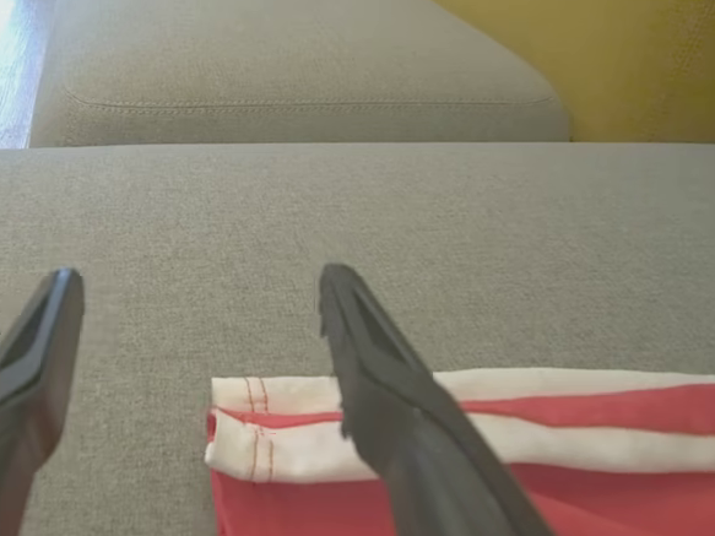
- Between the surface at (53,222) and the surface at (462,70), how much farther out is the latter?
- about 385 mm
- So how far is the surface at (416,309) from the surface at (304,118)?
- about 343 mm
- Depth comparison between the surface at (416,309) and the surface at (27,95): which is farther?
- the surface at (27,95)
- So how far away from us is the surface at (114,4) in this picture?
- about 659 mm
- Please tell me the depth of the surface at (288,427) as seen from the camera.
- about 189 mm
